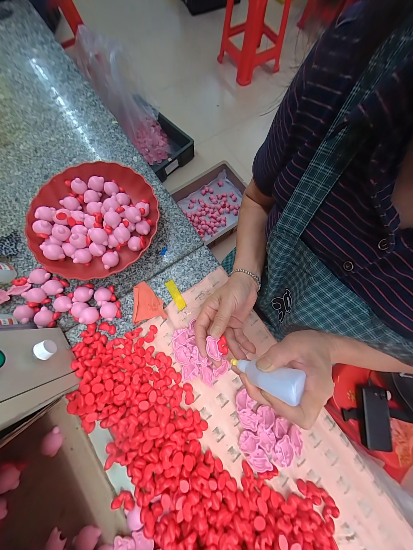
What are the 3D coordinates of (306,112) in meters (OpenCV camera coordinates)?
(0.103, -0.167, 0.188)

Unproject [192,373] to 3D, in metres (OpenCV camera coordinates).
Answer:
(-0.024, 0.168, 0.312)

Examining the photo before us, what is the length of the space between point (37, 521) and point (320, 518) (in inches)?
16.26

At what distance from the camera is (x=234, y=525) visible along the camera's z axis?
25.8cm

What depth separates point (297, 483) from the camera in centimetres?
28.9

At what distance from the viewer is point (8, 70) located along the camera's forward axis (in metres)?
0.54

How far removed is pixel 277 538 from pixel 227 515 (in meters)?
0.07

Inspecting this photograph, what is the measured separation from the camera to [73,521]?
0.27 metres

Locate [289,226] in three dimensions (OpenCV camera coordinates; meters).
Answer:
(0.112, -0.066, 0.246)

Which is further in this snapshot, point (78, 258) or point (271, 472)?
point (78, 258)

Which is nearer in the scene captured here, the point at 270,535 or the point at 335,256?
the point at 335,256

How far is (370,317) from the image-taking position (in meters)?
0.22

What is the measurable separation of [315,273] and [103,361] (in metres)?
0.36

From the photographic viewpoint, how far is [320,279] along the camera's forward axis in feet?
0.76

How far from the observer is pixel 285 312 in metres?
0.31

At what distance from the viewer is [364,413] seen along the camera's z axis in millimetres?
533

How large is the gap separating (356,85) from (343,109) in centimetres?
1.6

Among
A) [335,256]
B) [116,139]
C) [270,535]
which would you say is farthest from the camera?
[116,139]

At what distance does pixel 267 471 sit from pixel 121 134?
29.57 inches

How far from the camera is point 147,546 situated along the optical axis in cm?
25.4

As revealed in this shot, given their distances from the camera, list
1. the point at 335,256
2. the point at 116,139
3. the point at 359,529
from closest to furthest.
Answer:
the point at 335,256
the point at 359,529
the point at 116,139

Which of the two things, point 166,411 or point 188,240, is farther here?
point 188,240

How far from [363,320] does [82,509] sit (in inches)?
18.86
